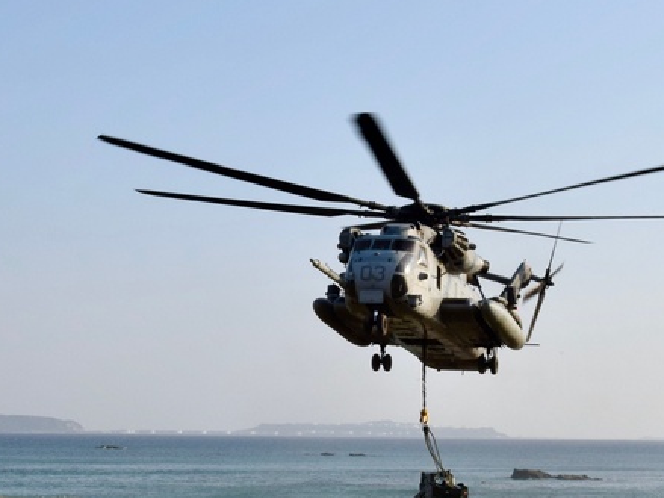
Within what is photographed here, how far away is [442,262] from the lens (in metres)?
26.6

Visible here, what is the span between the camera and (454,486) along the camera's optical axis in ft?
99.2

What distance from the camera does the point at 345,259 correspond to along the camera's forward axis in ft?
87.8

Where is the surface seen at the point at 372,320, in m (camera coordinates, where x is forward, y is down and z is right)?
(25.82, 1.36, 0.78)

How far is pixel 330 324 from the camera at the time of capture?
27.0m

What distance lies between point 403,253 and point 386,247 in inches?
13.8

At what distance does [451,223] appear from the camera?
26977 mm

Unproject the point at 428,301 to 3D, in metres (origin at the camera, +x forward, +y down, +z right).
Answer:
(25.42, 1.00, 1.83)

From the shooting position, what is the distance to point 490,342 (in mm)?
28207

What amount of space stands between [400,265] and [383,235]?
999 mm

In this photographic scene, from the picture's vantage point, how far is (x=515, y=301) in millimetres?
29219

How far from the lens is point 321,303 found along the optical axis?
26.9 m

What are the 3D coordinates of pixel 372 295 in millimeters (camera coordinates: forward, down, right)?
(24510, 852, 745)

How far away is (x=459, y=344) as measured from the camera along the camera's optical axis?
2785 cm

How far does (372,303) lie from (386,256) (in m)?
0.89
